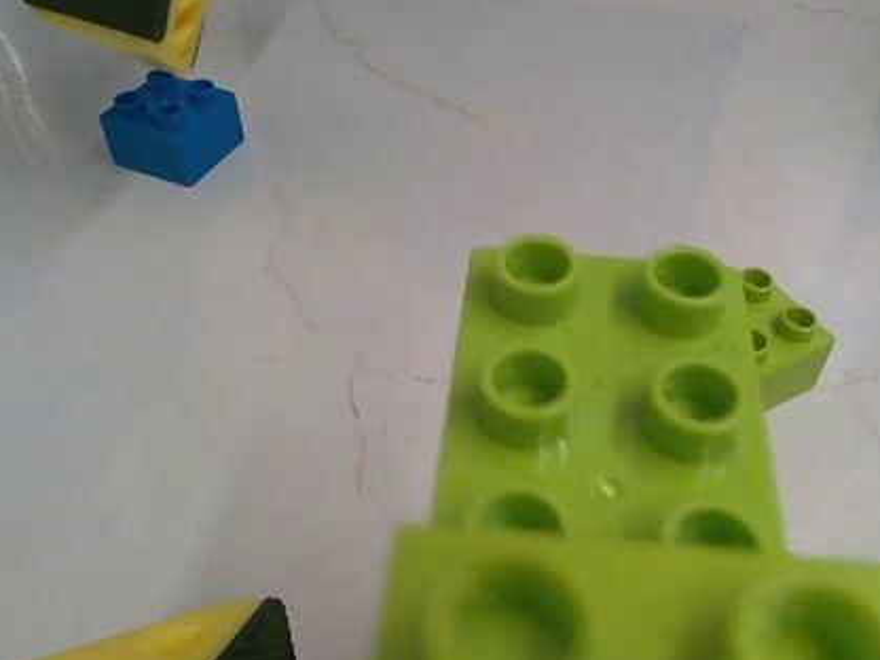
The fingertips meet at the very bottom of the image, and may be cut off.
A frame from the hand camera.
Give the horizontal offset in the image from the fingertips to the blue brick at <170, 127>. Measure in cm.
The off-center distance of the blue brick at <170, 127> from the gripper centerline is 10.9 centimetres left.
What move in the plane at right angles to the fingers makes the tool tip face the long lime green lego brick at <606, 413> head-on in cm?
To line the gripper up with the long lime green lego brick at <606, 413>, it should move 0.7 centimetres right and 3.4 centimetres up.
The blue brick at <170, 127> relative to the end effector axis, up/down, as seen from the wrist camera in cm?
According to the wrist camera, the blue brick at <170, 127> sits relative to the claw's center line at 1.7 centimetres up.
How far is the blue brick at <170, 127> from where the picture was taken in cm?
By my estimate, the blue brick at <170, 127> is 26.1 centimetres from the camera.
